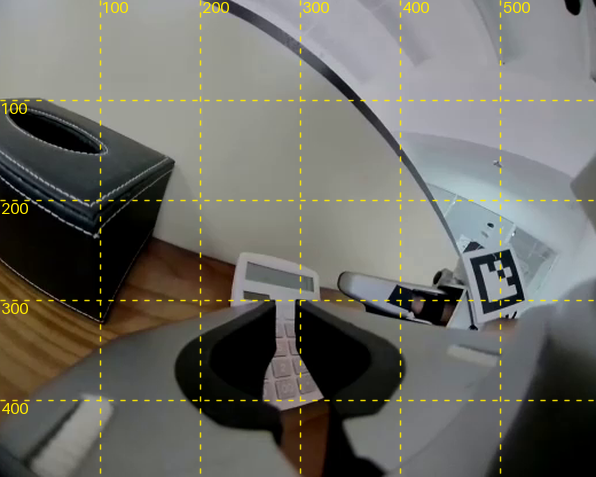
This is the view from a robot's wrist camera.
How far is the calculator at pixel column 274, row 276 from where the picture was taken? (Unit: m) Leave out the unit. 0.193
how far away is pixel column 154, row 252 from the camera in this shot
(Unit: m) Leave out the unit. 0.155
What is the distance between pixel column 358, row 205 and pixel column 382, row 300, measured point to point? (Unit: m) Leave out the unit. 0.144
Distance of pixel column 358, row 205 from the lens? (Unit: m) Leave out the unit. 0.248
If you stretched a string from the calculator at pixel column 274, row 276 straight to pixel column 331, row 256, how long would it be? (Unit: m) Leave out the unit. 0.126
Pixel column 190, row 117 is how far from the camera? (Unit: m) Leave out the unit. 0.123
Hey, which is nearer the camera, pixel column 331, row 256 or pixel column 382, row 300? pixel column 382, row 300
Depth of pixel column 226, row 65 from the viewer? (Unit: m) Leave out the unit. 0.107
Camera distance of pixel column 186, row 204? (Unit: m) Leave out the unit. 0.167
